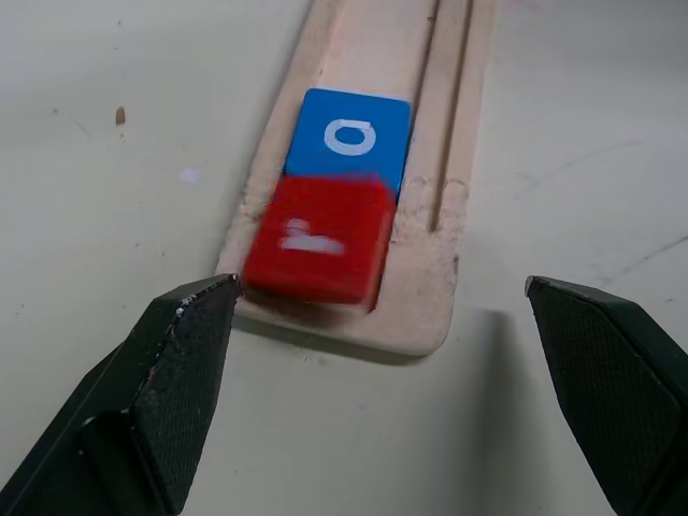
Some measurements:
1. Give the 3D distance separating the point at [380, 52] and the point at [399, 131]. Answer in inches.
approximately 1.6 inches
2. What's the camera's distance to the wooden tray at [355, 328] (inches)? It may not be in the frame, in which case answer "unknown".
approximately 4.0 inches
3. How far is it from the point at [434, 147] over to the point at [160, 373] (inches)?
approximately 3.7 inches
